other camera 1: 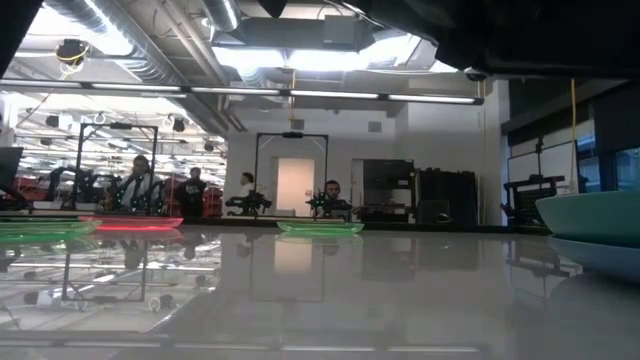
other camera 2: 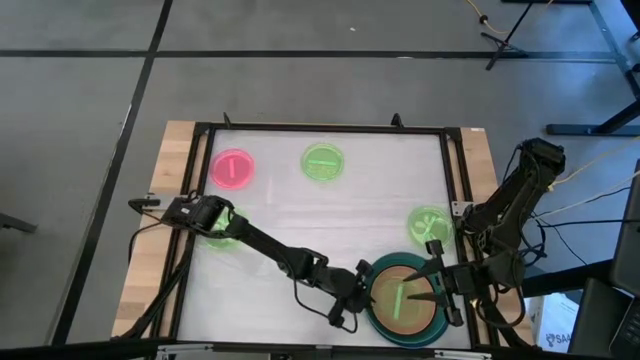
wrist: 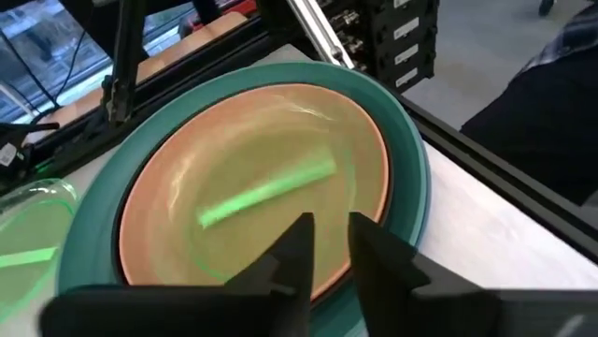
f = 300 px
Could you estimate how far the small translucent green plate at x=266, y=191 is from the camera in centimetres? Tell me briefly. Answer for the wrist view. Its depth is about 22.6 cm.
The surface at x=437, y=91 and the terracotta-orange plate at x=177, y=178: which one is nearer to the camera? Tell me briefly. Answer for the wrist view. the terracotta-orange plate at x=177, y=178
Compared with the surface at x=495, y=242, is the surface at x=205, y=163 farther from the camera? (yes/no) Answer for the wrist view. yes
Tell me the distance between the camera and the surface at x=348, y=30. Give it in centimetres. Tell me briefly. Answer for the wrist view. That's 40.1 cm.
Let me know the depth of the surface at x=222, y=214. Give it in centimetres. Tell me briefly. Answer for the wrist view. 22.6 cm from the camera.
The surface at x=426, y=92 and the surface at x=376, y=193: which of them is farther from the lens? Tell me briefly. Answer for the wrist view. The surface at x=426, y=92 is farther.
